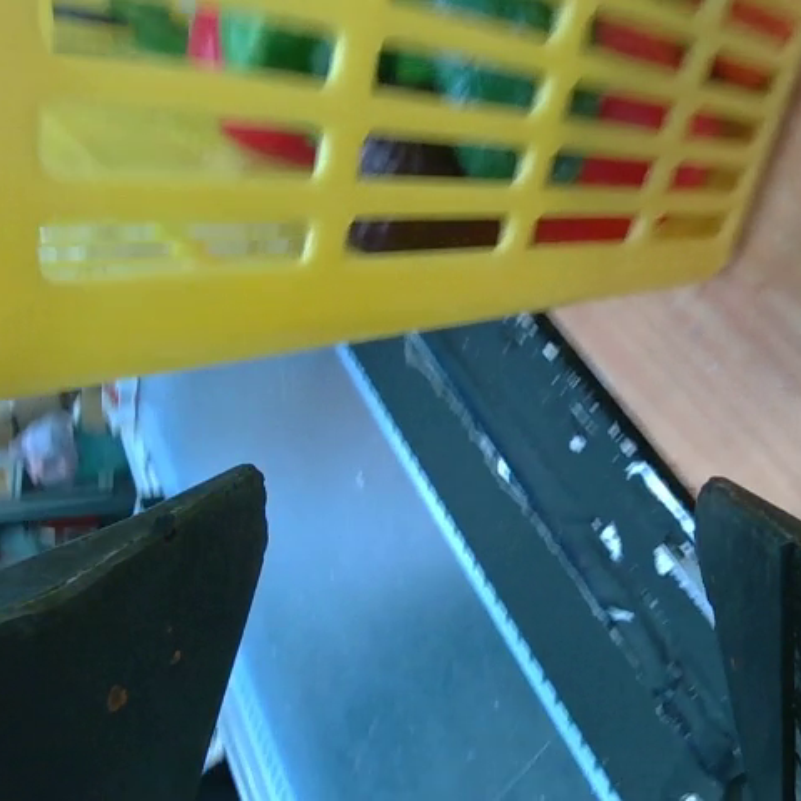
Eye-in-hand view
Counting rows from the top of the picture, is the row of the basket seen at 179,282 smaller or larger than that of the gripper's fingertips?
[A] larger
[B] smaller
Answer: [B] smaller
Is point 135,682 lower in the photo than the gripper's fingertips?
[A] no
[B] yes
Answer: [B] yes
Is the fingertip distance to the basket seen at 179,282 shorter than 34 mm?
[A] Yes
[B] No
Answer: [B] No
